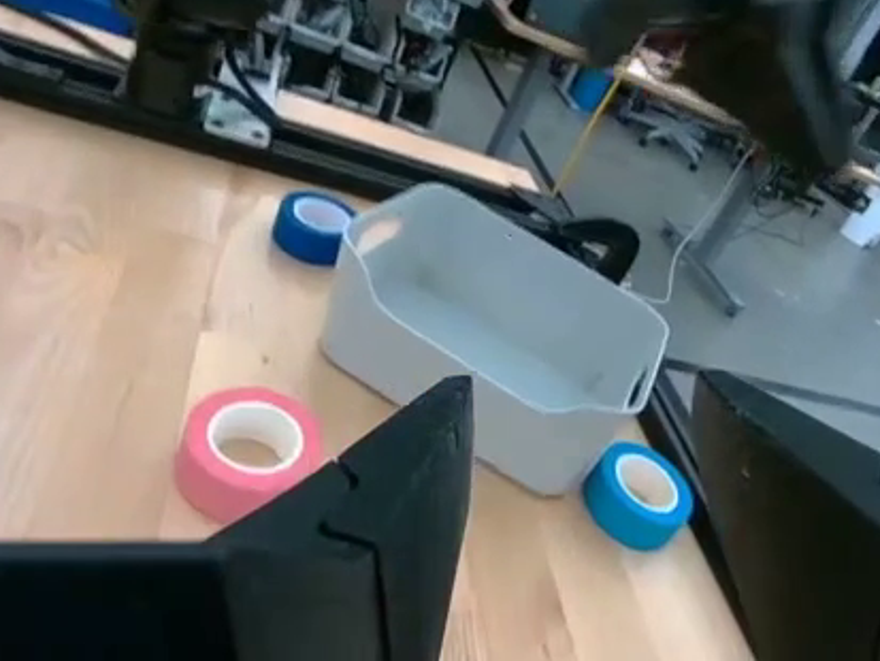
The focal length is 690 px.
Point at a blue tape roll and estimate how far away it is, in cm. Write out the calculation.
Location: (636, 493)
Edge pixels: (601, 461), (674, 533)
Apparent size = √((674 − 601)² + (533 − 461)²) = 103 px
Physical size ≈ 5.7 cm
Distance from the camera = focal length × physical size ÷ apparent size = 690 × 5.7 ÷ 103 = 38.2 cm
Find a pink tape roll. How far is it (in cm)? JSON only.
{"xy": [224, 487], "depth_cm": 29.3}
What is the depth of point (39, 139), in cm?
46.7
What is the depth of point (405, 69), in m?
2.184
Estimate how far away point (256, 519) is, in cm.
6.2
